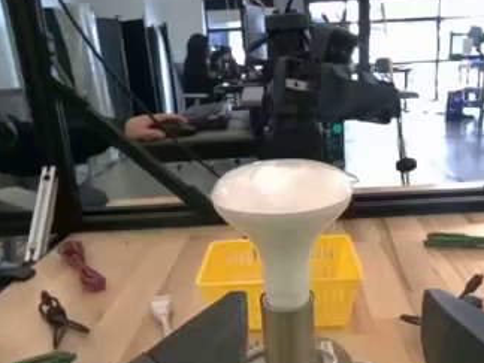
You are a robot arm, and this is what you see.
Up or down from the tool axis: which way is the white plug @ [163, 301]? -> down
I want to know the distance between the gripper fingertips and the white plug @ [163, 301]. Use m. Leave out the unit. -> 0.417
